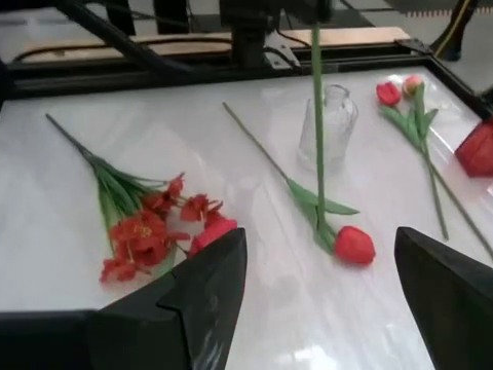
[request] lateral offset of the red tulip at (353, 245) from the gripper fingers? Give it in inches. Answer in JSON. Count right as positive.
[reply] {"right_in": 2}
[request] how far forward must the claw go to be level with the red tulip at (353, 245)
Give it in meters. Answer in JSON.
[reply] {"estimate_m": 0.20}
